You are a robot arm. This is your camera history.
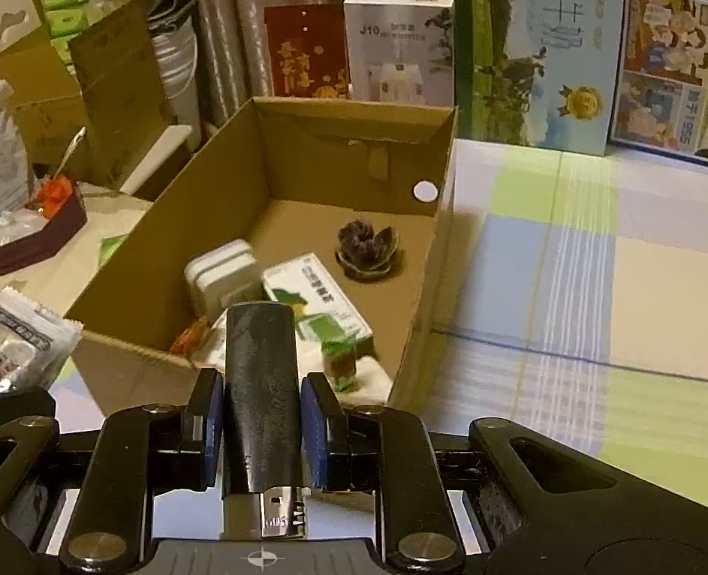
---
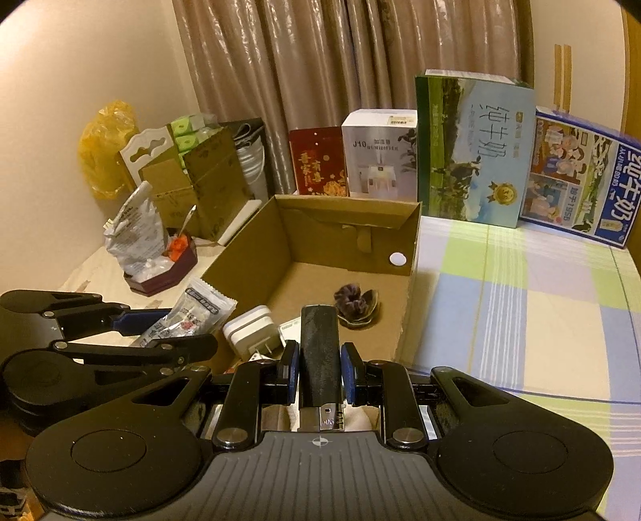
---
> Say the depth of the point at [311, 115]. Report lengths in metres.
1.432 m
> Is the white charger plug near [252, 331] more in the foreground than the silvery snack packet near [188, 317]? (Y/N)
N
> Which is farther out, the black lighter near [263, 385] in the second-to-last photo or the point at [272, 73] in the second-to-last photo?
The point at [272, 73] in the second-to-last photo
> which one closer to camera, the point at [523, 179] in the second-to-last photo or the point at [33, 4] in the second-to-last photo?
The point at [523, 179] in the second-to-last photo
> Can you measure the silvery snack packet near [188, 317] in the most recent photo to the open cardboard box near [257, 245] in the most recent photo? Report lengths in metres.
0.224 m
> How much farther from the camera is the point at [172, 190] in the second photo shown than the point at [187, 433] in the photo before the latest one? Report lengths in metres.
0.952 m
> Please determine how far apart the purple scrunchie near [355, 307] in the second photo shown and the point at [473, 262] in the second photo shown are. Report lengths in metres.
0.225 m
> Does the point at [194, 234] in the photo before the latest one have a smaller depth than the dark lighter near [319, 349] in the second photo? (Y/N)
N
